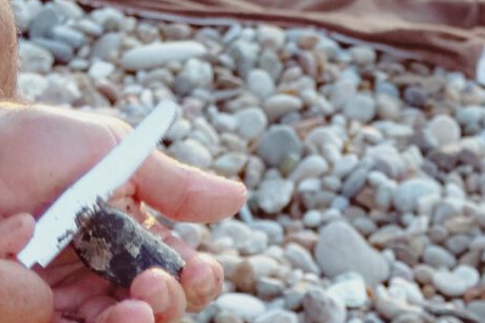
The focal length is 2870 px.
farther from camera: the surface at (206, 29) or the white-handled knife? the surface at (206, 29)
Work out which of the surface at (90, 182) and the surface at (113, 7) is closer to the camera. the surface at (90, 182)
How much distance separates the camera from the surface at (93, 162), in millimeters? A rough figure will do. about 1150 mm
how far away is the surface at (90, 182) from the white-handled knife at (93, 188)
Answer in millimeters. A rough figure will do. about 3 mm
How long would a straight line from the surface at (206, 29) to the surface at (93, 162) be, in millimeters? A rough figure will do. about 938 mm
